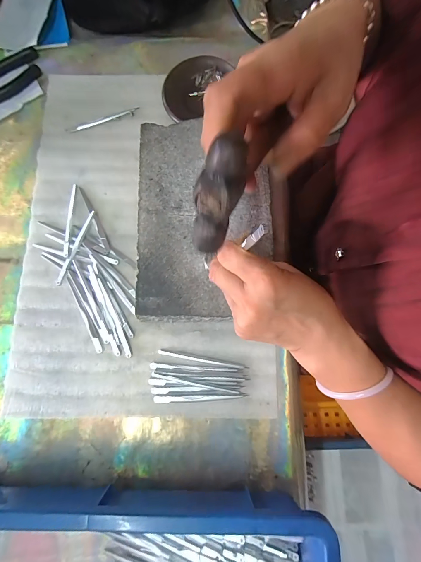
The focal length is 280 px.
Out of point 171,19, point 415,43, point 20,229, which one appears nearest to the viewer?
point 415,43

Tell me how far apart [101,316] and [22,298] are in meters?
0.10

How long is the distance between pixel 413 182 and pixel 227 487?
0.35m

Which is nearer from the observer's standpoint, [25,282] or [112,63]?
[25,282]

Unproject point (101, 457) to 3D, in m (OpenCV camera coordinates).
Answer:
(-0.126, 0.200, 0.330)

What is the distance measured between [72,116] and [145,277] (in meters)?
0.28

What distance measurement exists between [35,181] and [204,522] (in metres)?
0.43

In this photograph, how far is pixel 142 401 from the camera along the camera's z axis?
0.34 meters

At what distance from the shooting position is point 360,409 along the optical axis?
26.9 centimetres

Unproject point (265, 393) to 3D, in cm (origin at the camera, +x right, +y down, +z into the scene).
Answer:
(6.3, 13.0, 34.2)

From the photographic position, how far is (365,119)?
0.897 feet

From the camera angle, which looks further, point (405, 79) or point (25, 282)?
point (25, 282)

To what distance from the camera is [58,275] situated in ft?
1.16

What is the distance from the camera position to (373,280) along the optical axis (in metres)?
0.24

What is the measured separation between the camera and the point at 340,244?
11.07 inches

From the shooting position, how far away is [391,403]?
0.861 feet

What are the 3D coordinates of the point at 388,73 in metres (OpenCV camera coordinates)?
(0.154, -0.181, 0.239)

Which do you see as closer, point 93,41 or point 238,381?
point 238,381

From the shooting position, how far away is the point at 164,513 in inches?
10.25

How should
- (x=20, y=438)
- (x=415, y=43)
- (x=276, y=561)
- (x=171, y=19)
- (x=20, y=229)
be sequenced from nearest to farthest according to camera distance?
(x=415, y=43), (x=276, y=561), (x=20, y=438), (x=20, y=229), (x=171, y=19)

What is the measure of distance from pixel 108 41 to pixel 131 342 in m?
0.45

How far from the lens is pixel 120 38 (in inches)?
16.11

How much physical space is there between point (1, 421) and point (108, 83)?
46.5 cm
